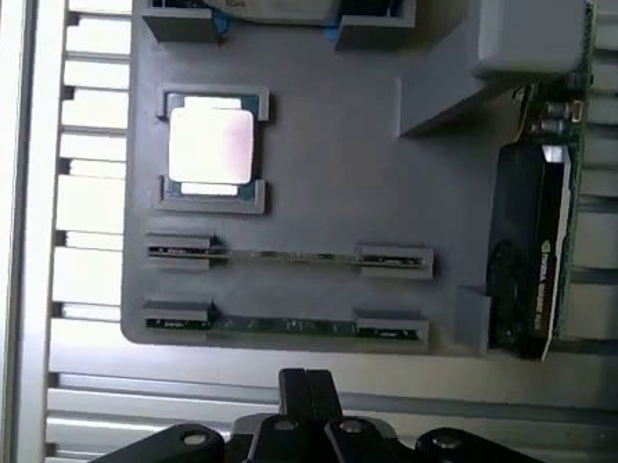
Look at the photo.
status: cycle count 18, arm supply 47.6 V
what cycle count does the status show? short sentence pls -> The cycle count is 18.
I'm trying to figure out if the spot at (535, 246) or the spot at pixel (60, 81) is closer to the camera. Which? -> spot at (535, 246)
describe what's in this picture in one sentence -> A black gripper points at a grey fixture on a slatted metal surface, which holds a silver CPU, two thin circuit boards on edge and a black NVIDIA graphics card.
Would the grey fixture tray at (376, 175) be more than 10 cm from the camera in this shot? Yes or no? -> Yes.
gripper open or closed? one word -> Closed
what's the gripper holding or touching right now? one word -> Nothing
